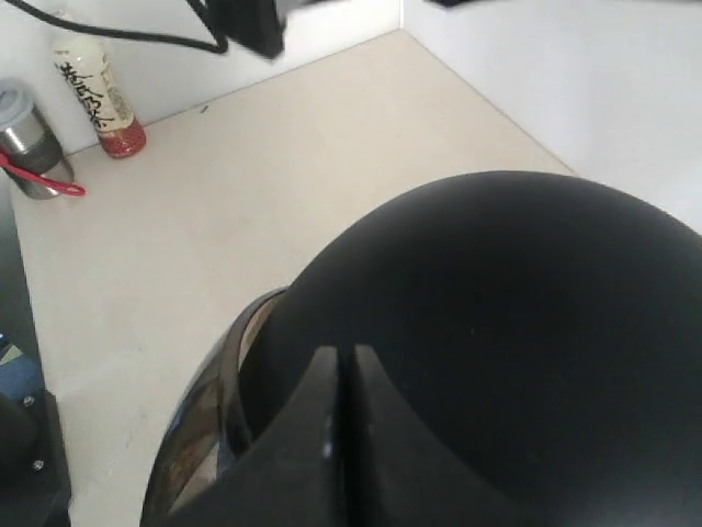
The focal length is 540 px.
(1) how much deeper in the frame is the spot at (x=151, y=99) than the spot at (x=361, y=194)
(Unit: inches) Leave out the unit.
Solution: 6.0
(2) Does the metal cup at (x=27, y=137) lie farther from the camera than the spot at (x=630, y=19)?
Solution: Yes.
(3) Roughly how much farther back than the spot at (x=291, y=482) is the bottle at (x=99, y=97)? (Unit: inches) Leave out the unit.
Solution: 31.9
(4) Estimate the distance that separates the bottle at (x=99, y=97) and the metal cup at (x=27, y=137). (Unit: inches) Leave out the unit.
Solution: 4.8
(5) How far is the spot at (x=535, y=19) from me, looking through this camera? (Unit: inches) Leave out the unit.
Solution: 28.2
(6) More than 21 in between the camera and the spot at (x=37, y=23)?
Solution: Yes.
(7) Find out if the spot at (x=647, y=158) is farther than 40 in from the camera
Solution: No.
